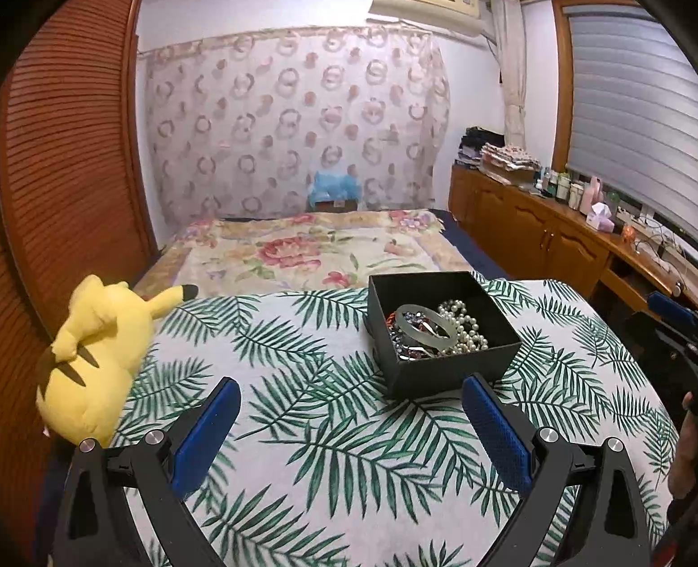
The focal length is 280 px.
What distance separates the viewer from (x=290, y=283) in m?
0.908

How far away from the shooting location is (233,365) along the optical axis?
0.267 metres

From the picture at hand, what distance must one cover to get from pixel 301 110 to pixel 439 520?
2159 millimetres

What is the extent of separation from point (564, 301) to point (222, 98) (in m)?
2.198

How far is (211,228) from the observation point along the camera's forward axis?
1.269 m

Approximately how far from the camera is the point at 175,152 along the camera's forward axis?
1625 mm

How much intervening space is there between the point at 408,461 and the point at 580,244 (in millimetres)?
1390

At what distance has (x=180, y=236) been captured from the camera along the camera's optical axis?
3.924 feet

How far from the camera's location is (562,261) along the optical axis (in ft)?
3.682

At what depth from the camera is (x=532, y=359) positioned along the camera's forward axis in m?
0.269

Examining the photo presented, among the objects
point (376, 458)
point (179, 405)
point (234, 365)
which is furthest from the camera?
point (234, 365)

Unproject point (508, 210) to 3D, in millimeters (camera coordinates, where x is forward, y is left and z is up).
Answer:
(1519, -1015, 483)

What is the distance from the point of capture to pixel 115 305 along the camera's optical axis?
0.445m

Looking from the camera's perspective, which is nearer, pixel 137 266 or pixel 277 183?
pixel 137 266

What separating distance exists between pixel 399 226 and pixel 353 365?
1.194m

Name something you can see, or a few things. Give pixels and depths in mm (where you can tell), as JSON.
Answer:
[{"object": "palm-leaf cloth", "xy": [334, 426], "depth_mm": 214}, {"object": "yellow plush toy", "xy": [96, 354]}, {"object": "open black box", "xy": [442, 336], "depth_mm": 261}]

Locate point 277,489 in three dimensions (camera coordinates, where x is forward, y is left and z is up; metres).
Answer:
(0.163, 0.055, -0.156)

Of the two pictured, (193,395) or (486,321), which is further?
(486,321)
